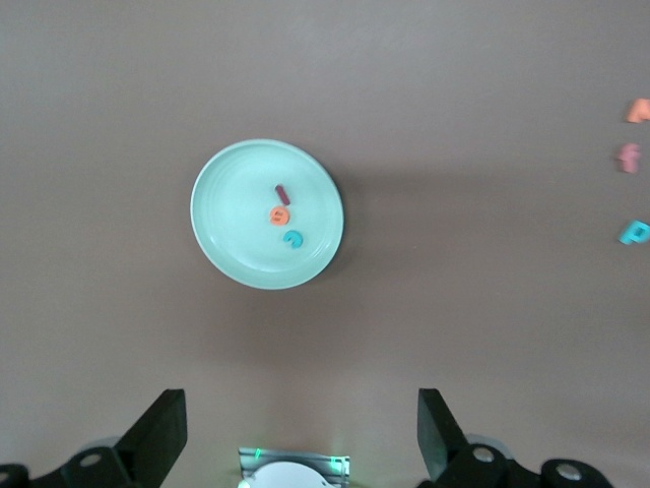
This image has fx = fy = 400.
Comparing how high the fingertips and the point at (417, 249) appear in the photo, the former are lower.
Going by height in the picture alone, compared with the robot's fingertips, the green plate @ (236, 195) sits higher.
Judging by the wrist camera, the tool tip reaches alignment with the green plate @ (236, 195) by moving up.
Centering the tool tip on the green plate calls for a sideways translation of 110 millimeters to the left.
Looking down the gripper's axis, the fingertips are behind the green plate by 359 millimeters.
